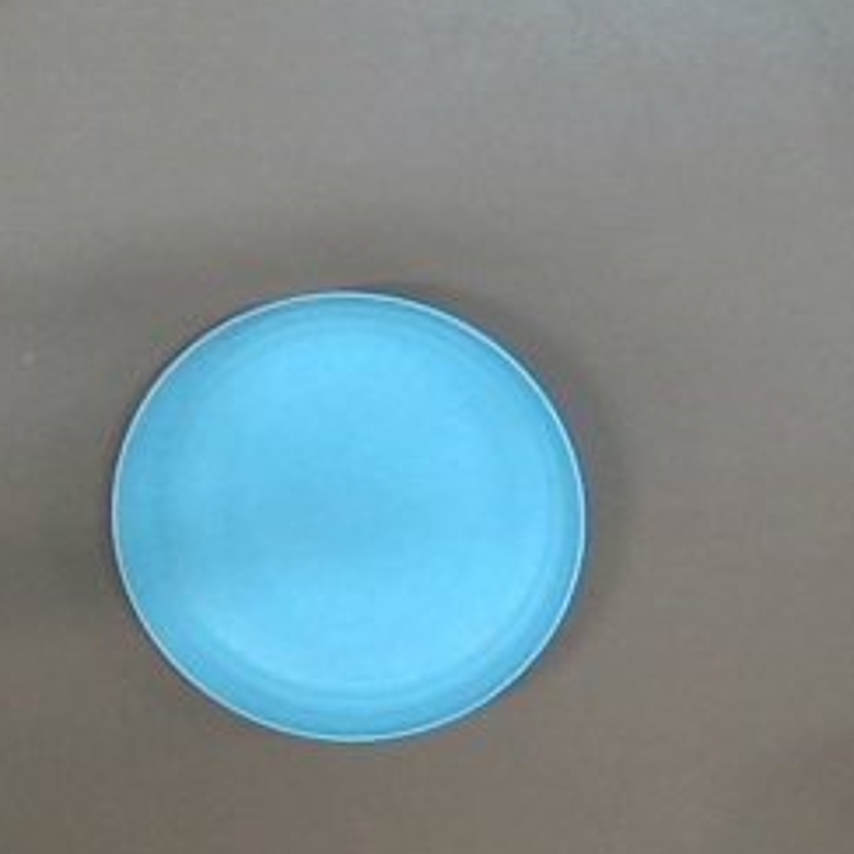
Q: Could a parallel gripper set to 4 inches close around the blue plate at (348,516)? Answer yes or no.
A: No.
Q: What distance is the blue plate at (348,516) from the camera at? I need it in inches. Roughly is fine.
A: 23 inches.
